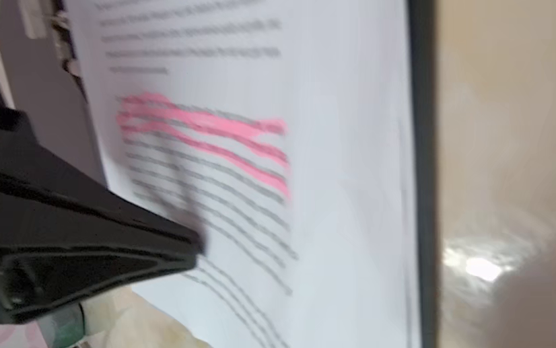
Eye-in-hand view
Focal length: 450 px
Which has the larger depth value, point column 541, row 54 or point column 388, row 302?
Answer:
Point column 388, row 302
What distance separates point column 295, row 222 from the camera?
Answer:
13.3 cm
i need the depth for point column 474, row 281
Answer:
9.3 cm
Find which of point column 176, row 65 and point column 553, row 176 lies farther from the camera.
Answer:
Point column 176, row 65
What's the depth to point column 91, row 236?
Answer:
18.1 cm
